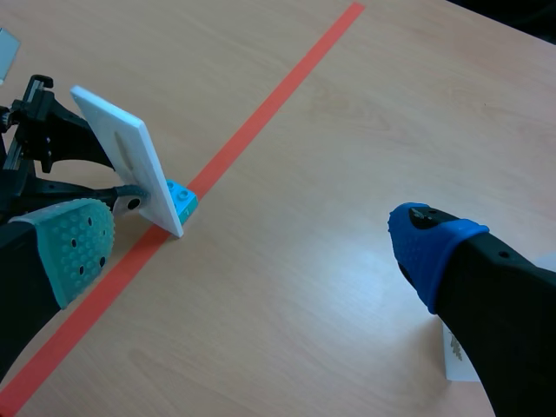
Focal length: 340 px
Would the spot at x=224, y=68 be more than 0.24 m from the camera in this shot? (yes/no)
=> yes
In this image, which is closer: the spot at x=509, y=18 or the spot at x=418, y=95?
=> Closer: the spot at x=418, y=95
Which sits in front relative to the camera, the spot at x=221, y=199 or the spot at x=86, y=14?
=> Should be the spot at x=221, y=199.
Which of the spot at x=431, y=182 and the spot at x=211, y=381 is at the greater distance from the camera?
=> My answer is the spot at x=431, y=182.
How far is the spot at x=224, y=68 from the spot at x=418, y=95?
=> 0.243 m or so.
Estimate the real-world distance between the spot at x=86, y=14 and the spot at x=221, y=199.
=> Somewhere around 0.327 m.
